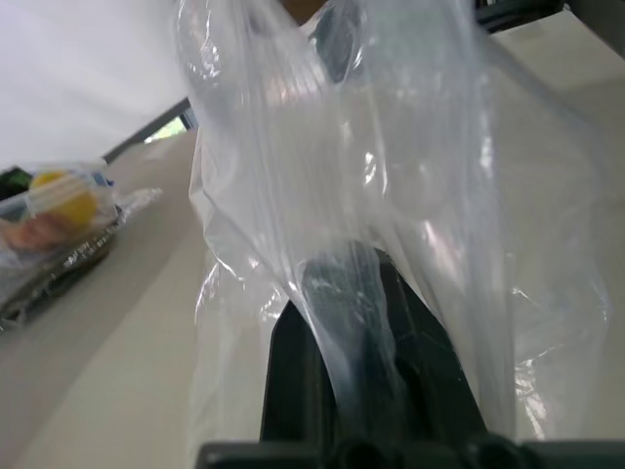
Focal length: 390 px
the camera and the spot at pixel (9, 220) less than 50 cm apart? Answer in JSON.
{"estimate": true}
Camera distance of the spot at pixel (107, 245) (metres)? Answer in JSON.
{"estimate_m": 0.433}
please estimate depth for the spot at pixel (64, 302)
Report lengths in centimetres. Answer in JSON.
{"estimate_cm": 37.3}
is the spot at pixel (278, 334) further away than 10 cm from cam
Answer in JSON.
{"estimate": false}
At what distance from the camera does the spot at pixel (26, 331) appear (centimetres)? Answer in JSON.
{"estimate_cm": 35.3}
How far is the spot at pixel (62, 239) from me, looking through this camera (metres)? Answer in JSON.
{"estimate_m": 0.392}
